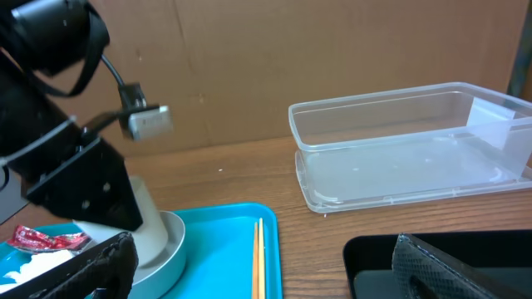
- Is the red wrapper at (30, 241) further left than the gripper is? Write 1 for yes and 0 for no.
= 1
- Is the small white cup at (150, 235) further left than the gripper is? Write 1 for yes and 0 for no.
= 1
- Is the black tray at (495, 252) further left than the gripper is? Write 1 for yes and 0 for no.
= 0
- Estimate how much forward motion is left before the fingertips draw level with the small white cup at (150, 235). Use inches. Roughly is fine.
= 6
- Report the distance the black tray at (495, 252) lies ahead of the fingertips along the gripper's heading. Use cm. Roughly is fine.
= 12
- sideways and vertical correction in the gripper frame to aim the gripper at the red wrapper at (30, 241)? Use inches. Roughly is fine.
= 13 left, 8 down
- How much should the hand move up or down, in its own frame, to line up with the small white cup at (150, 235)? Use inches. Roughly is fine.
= 5 down
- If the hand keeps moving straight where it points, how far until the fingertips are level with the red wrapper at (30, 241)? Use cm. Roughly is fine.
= 21
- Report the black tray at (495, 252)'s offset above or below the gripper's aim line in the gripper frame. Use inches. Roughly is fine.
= 5 down
